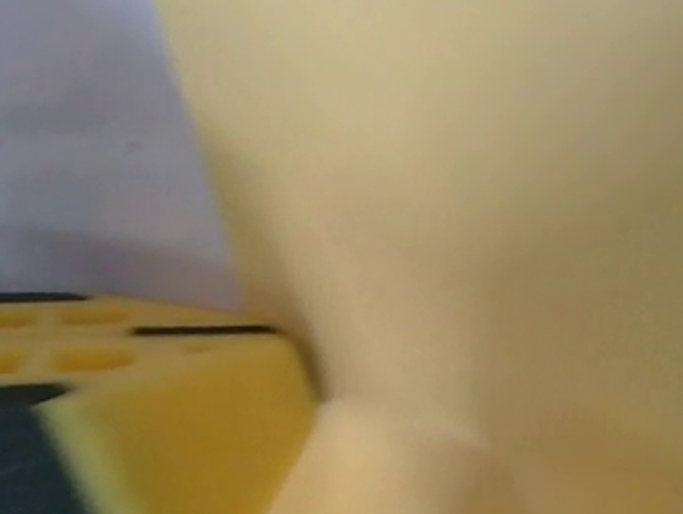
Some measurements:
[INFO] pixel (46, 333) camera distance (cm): 11.1
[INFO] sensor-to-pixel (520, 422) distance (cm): 10.1
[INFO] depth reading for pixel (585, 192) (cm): 9.1
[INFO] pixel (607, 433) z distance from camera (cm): 9.4
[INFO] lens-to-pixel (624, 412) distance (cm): 9.3
